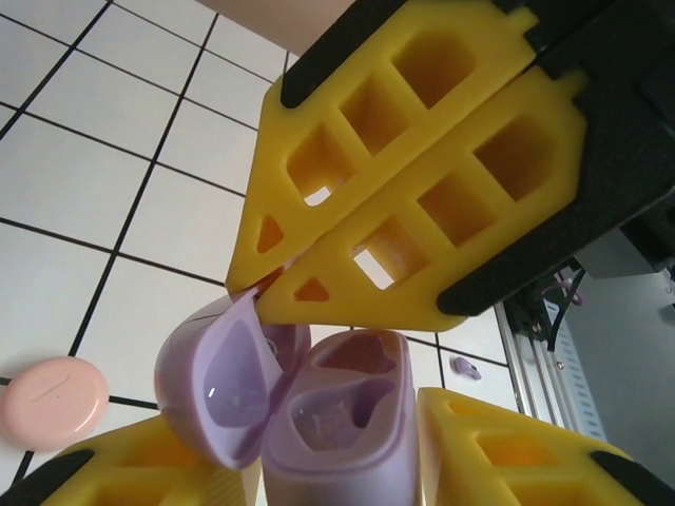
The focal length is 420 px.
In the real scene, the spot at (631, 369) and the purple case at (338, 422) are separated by 69 cm, point to point.
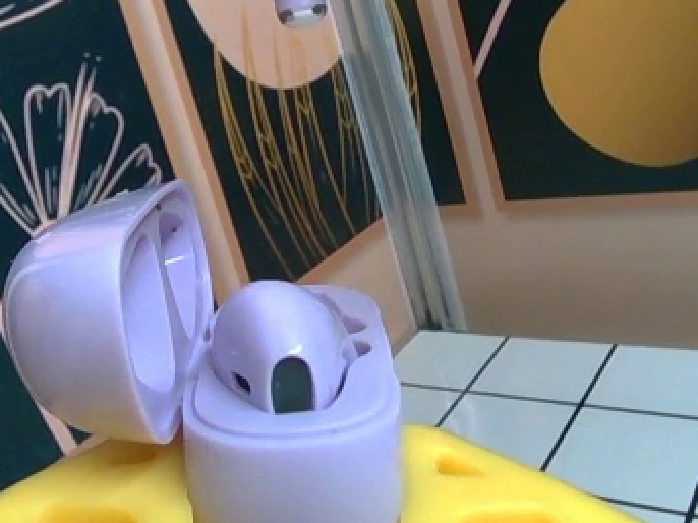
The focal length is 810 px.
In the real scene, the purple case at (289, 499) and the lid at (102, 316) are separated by 2 cm, point to point.
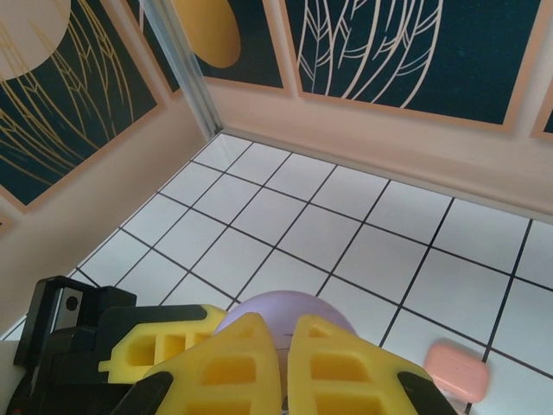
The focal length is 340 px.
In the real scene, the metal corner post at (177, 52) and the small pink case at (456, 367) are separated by 70 cm, point to point.
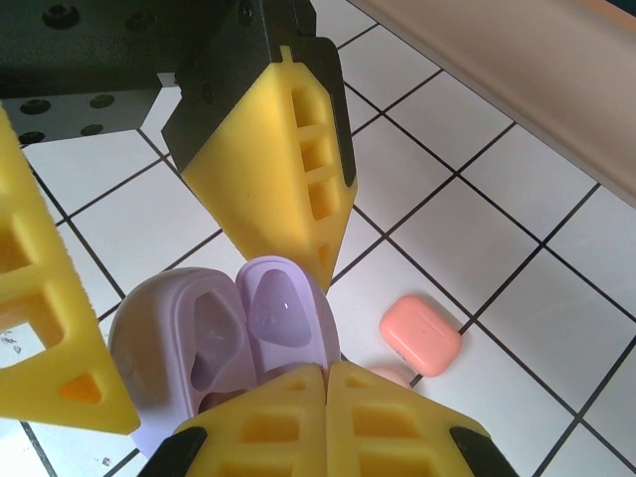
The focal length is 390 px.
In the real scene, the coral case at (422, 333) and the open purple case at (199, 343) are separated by 24 cm, point to point.
